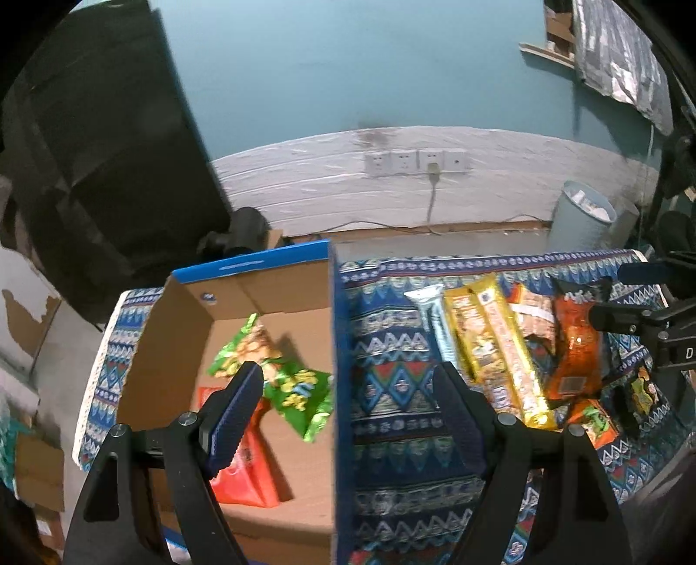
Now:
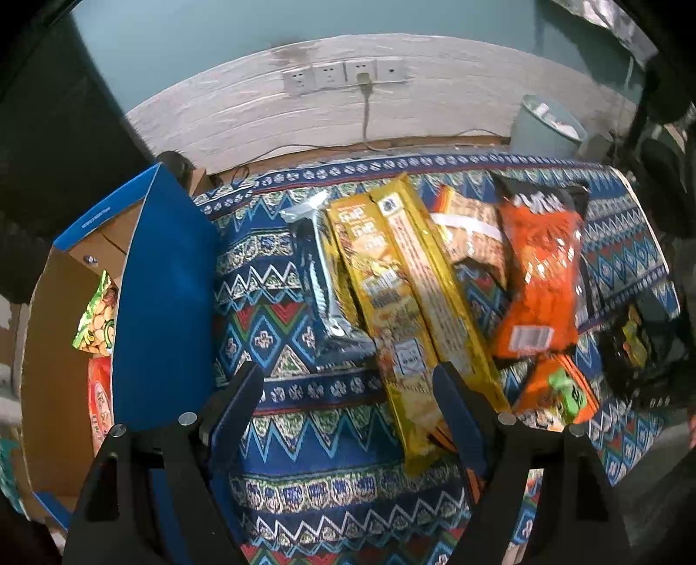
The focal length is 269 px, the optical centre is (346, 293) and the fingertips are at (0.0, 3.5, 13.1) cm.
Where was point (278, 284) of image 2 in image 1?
[410, 347]
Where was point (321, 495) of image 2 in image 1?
[436, 498]
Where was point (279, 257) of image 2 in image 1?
[409, 328]
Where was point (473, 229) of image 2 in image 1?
[536, 314]
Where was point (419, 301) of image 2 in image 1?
[506, 362]
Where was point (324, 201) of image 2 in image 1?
[441, 290]
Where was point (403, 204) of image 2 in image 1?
[495, 298]
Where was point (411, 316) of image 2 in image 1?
[501, 372]
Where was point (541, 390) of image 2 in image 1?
[578, 418]
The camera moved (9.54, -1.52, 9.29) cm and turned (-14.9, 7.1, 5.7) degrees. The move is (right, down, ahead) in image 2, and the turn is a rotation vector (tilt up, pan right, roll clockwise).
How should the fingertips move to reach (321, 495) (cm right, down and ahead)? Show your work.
In image 1: (436, 498)
Lens distortion: too large to triangulate
Depth by eye ≈ 15.6 cm
Right of the camera ≈ -1.8 cm
Down from the camera ≈ 15.0 cm
From the fingertips = (right, down, depth) − fingertips = (-1.8, 15.0, 15.6) − (0.0, 3.5, 13.1) = (-1.8, 11.5, 2.5) cm
Between the fingers? no
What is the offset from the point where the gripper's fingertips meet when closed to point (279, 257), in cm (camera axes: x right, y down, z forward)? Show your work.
In image 1: (409, 328)
Lens distortion: small
Corrected for the turn = (409, 328) rotated by (14.9, -7.1, -5.7) degrees = (374, 253)
Disparity in x = 374 − 279 = 95 px
Pixels from centre = 374 − 346 = 28 px
Depth = (focal length × move right − pixels from centre × move ahead) ÷ disparity = (269 × 9.54 − 28 × 9.29) ÷ 95 = (2566.26 − 260.12) ÷ 95 = 2306.14 ÷ 95 = 24.3 cm
Right of the camera ≈ -6.2 cm
Down from the camera ≈ -3.3 cm
From the fingertips = (right, down, depth) − fingertips = (-6.2, -3.3, 24.3) − (0.0, 3.5, 13.1) = (-6.2, -6.8, 11.2) cm
Between the fingers? no
